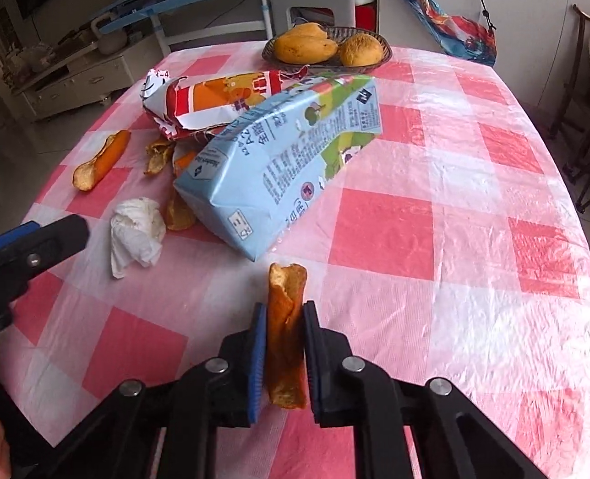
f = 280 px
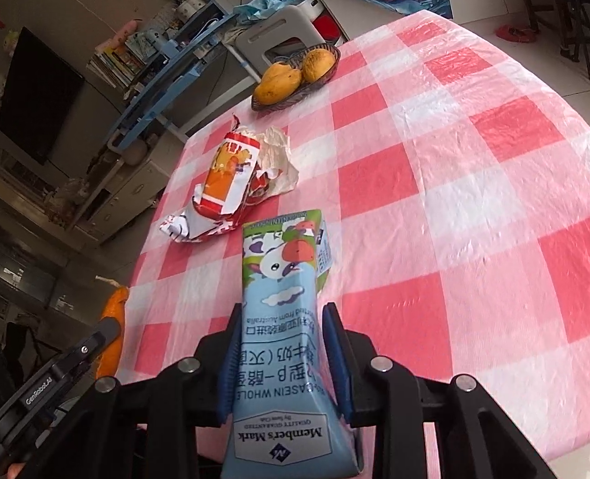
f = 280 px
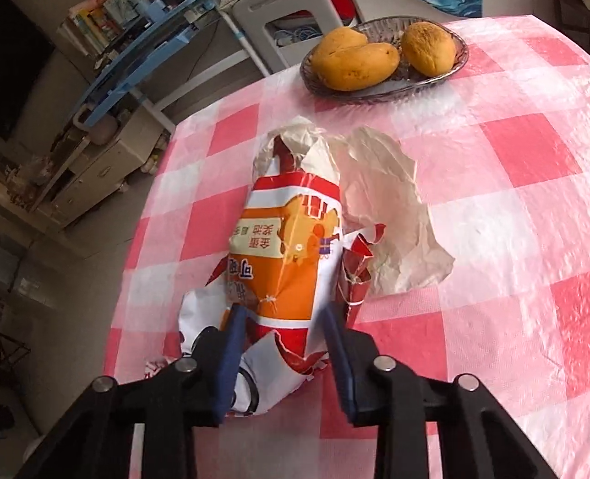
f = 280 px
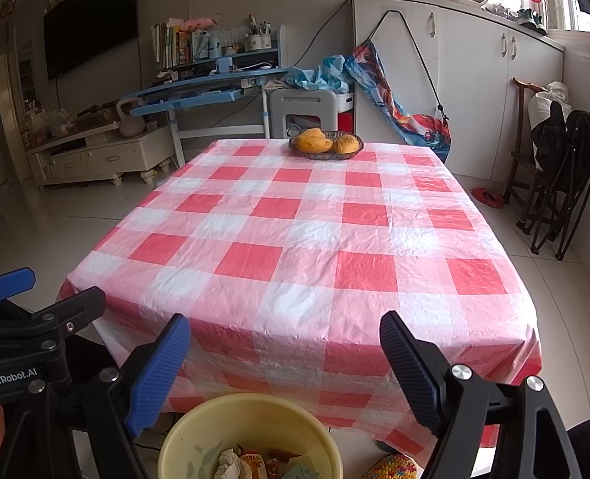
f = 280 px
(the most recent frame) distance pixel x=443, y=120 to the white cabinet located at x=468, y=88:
23.2cm
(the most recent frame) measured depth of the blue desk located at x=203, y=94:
101.8cm
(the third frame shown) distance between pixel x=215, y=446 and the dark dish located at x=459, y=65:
28.8cm
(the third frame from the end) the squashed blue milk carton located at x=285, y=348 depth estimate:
9.0cm
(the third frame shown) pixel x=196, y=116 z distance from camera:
30.9cm
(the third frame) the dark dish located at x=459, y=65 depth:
14.9cm
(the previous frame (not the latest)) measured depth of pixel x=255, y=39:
85.7cm
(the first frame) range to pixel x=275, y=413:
10.2cm
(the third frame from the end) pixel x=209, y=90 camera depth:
135.1cm
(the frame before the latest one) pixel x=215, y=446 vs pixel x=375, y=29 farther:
Pixel x=375, y=29
